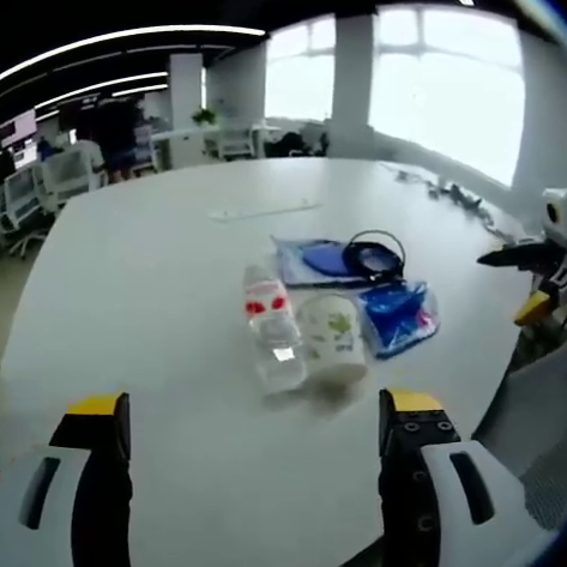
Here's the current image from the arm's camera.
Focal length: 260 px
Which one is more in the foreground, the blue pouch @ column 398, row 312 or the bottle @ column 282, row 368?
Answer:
The bottle.
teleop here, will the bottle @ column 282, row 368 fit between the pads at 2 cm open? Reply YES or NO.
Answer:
NO.
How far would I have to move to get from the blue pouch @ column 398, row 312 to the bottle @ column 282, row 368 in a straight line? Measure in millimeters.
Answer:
About 185 mm.
